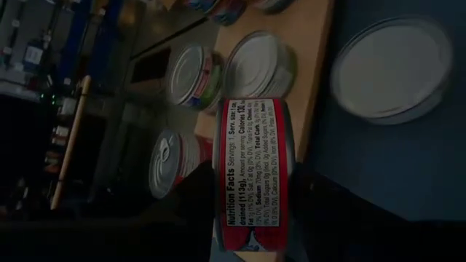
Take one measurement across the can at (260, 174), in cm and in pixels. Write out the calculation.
Actual size ≈ 2.9 cm
Endpoints: (215, 174), (290, 174)
Size in the image = 290 − 215 = 75 px
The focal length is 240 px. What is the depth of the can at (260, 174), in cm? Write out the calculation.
Depth = focal length × actual size ÷ size in the image = 240 × 2.9 ÷ 75 = 9.3 cm
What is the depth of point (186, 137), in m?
0.28
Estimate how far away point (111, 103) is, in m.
2.45
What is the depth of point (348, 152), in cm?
22.3
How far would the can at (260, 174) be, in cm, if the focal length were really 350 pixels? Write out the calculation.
Depth = focal length × actual size ÷ size in the image = 350 × 2.9 ÷ 75 = 13.5 cm
